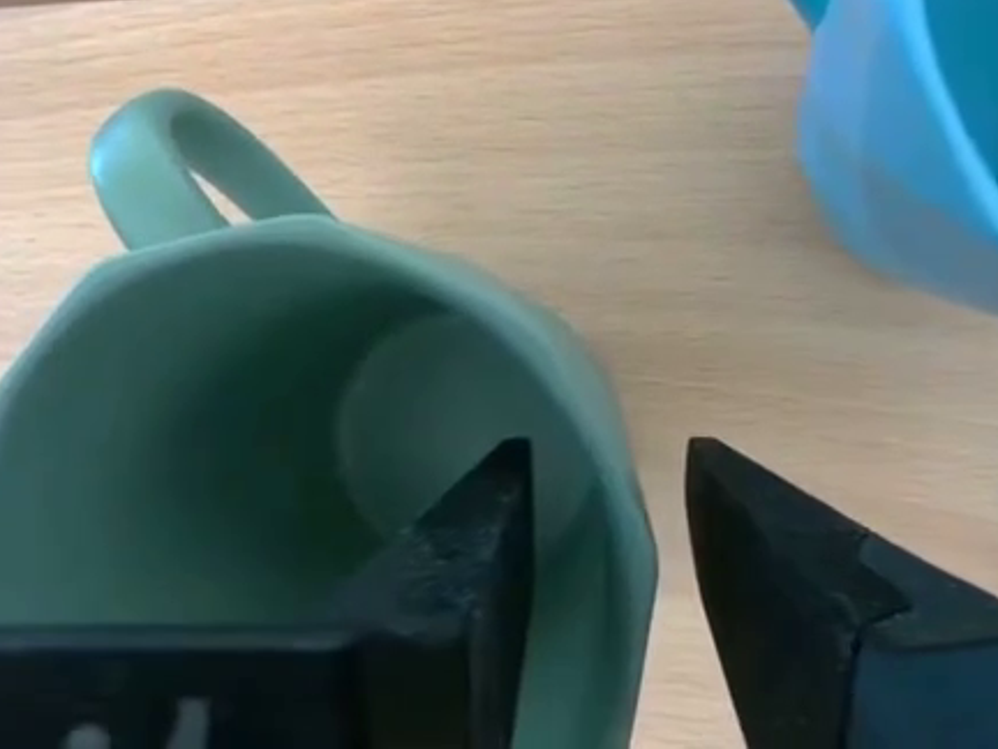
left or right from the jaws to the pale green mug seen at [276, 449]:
left
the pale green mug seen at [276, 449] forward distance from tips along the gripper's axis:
4 centimetres
